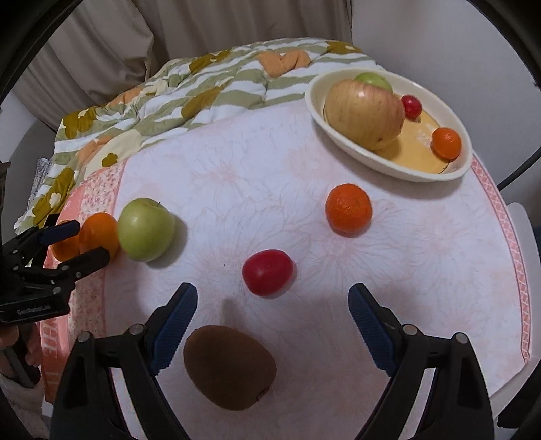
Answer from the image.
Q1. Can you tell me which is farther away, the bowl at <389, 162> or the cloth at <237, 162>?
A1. The cloth lies farther out.

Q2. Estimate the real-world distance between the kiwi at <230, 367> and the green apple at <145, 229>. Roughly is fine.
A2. I'd say 113 millimetres.

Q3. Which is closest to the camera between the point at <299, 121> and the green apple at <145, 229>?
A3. the green apple at <145, 229>

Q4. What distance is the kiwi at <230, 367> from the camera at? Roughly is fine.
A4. Around 99 millimetres.

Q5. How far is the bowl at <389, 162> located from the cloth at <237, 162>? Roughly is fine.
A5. They're about 141 millimetres apart.

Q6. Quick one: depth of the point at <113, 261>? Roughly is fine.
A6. Depth: 179 millimetres.

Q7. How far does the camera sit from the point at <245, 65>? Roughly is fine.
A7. Depth: 552 millimetres.

